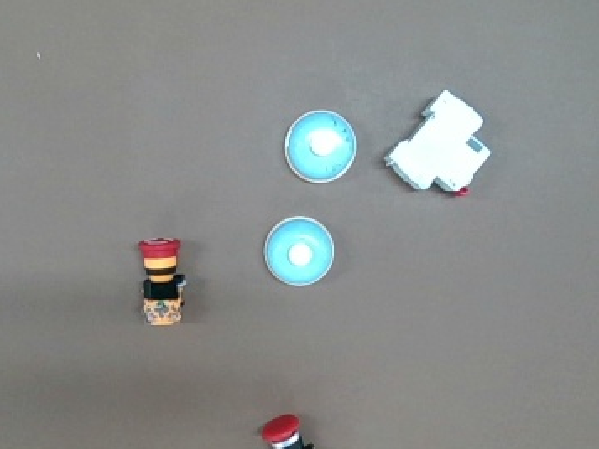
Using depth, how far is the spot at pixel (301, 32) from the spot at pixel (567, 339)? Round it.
38 centimetres

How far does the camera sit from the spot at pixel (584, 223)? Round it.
62 centimetres

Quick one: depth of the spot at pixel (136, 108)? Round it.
60 centimetres

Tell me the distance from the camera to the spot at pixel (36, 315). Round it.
61 centimetres

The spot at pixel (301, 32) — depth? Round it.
60 centimetres

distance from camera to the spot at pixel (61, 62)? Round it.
60 centimetres

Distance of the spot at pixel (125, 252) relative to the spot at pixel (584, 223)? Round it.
43 centimetres

